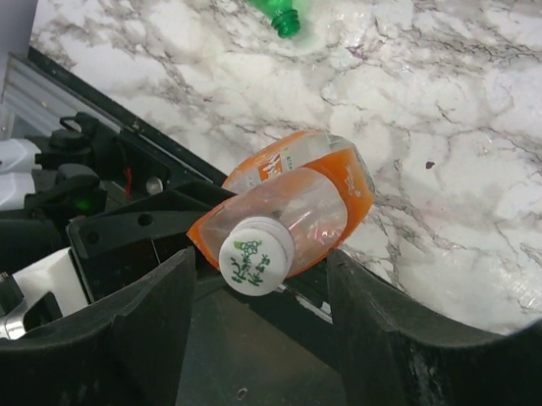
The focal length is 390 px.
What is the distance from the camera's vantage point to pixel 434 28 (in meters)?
0.388

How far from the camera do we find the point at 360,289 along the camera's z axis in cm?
9.7

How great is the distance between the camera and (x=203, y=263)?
0.276 meters

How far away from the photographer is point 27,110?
0.680 metres

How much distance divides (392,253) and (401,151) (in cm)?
11.8

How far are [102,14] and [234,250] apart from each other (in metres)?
0.563

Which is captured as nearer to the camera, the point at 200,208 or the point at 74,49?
the point at 200,208

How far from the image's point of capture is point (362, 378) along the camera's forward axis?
3.52 inches

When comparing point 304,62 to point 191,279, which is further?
point 304,62

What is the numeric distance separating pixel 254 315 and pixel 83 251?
13.50 inches

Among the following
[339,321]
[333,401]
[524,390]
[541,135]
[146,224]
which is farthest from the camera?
[333,401]

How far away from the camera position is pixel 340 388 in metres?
0.501

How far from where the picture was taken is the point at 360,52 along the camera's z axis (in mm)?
423

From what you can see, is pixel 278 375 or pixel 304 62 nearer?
pixel 304 62

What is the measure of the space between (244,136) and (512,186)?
310mm

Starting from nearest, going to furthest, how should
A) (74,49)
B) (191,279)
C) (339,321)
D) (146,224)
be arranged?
1. (339,321)
2. (191,279)
3. (146,224)
4. (74,49)

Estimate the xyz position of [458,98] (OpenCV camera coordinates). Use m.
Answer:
(0.191, -0.107, 0.389)

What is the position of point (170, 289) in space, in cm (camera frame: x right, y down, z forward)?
(-3.0, 2.6, 11.3)

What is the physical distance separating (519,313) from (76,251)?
0.423 metres

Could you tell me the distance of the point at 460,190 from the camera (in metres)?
0.402

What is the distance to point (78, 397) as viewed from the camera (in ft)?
0.204

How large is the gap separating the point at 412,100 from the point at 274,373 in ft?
1.324

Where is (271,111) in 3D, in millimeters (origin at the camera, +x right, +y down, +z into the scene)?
(1, -114, 481)
